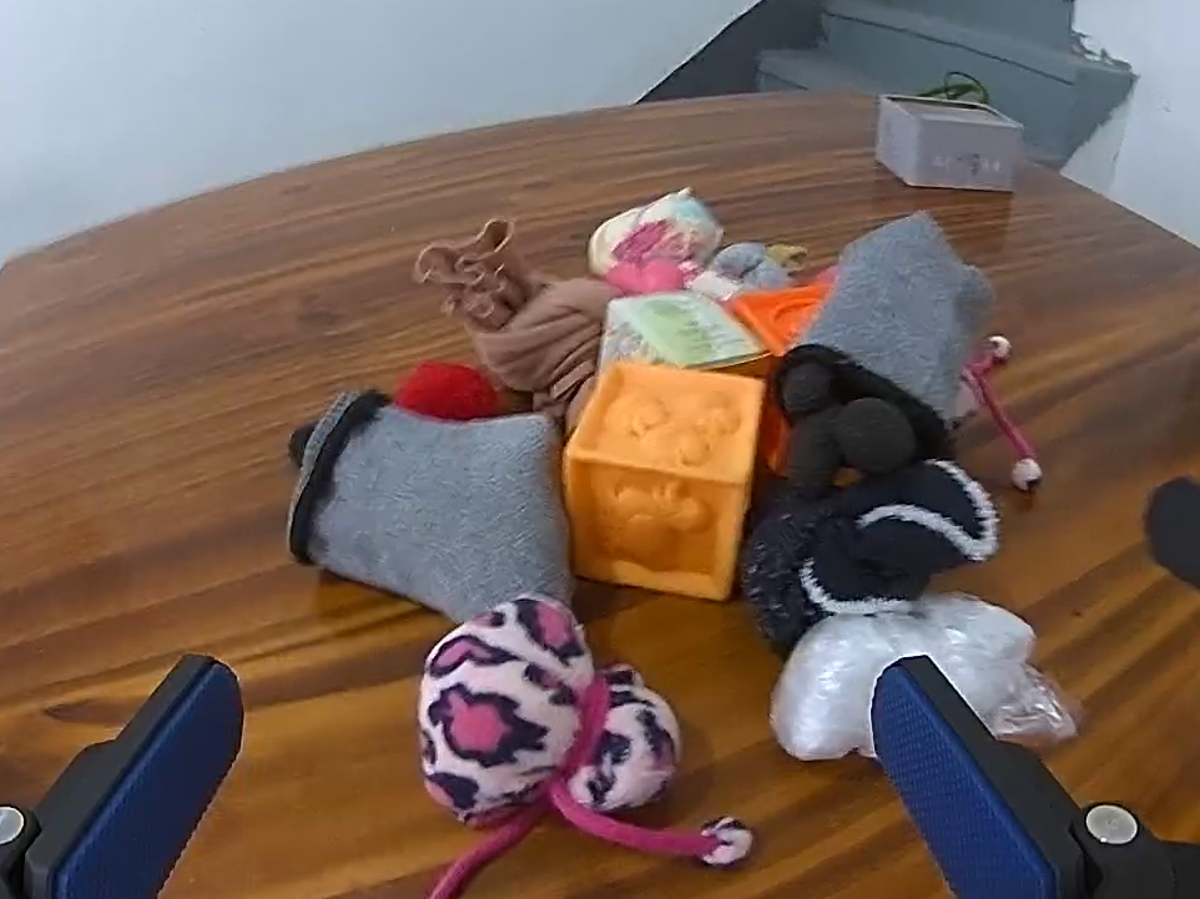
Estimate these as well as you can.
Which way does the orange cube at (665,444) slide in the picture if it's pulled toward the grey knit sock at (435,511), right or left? left
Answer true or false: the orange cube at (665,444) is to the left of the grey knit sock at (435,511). false
